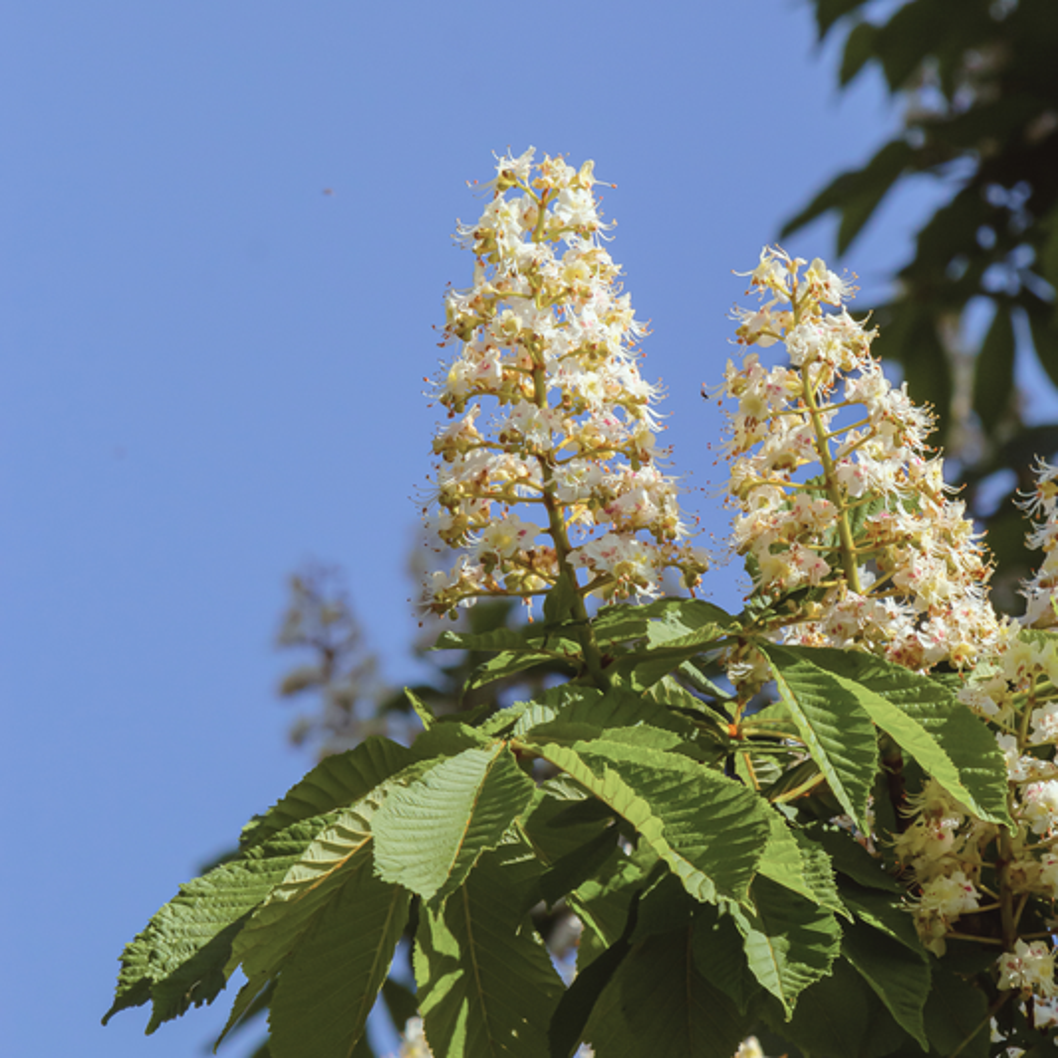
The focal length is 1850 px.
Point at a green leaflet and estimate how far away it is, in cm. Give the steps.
Position in the image: (675, 810)
Opposite edges: (540, 745), (757, 862)
Size in pixels = √((757 - 540)² + (862 - 745)²) = 247 px
Actual size ≈ 11.0 cm
Depth = focal length · actual size / size in pixels = 1850 · 11.0 / 247 = 82.4 cm
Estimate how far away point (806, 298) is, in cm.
110.3
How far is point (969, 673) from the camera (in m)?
1.035
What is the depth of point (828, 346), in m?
1.088
